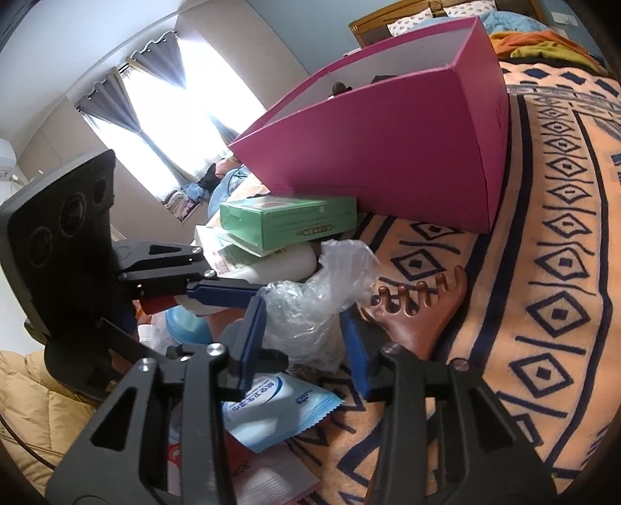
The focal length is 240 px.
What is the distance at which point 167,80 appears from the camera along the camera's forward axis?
6.025ft

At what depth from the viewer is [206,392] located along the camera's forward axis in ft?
0.185

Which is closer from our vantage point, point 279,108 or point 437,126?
point 437,126

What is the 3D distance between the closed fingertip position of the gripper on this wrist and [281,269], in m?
0.052

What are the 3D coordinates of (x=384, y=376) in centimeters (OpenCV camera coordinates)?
(2.8, 4.5, 6.8)

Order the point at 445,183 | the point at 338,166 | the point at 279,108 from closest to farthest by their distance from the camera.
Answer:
the point at 445,183
the point at 338,166
the point at 279,108

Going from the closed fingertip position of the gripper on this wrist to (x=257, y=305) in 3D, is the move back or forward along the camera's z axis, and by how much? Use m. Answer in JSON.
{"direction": "back", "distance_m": 0.020}

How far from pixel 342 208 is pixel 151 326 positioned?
0.257 m

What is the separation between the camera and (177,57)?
70.45 inches

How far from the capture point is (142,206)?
1.824m

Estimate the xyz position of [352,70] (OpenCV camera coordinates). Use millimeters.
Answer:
(87, -288, 314)

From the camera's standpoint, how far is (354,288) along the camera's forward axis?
11.0 cm

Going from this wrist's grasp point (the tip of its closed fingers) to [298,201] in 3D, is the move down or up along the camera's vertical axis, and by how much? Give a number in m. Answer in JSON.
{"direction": "up", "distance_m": 0.070}

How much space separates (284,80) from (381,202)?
2853mm

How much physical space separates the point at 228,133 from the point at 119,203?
1393 millimetres

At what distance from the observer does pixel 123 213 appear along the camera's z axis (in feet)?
5.662

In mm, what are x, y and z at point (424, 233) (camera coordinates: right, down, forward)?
(89, -7, 155)

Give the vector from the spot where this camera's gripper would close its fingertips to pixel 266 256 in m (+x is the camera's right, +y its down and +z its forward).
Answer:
(-0.027, -0.027, 0.047)

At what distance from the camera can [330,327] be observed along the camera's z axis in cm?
11.6

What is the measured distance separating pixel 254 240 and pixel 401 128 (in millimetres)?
117

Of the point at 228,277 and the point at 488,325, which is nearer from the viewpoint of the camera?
the point at 488,325

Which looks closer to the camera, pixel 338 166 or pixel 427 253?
pixel 427 253

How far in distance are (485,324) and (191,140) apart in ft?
8.968

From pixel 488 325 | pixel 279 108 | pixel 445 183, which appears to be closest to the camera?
pixel 488 325

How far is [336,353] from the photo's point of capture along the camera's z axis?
122mm

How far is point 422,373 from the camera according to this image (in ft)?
0.205

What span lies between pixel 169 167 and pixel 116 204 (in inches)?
27.96
